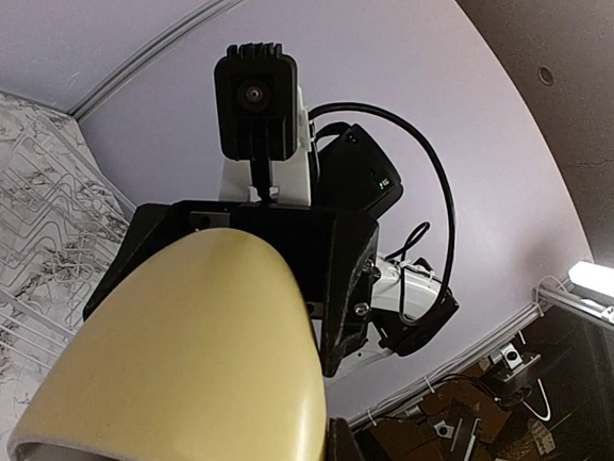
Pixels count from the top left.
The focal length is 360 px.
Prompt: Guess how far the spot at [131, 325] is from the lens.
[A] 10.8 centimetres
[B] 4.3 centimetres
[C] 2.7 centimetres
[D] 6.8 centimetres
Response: [D]

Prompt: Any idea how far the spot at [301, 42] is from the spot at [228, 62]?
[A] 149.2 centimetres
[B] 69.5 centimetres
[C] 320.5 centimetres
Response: [B]

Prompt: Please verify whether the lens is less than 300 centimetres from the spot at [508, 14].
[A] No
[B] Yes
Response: [B]

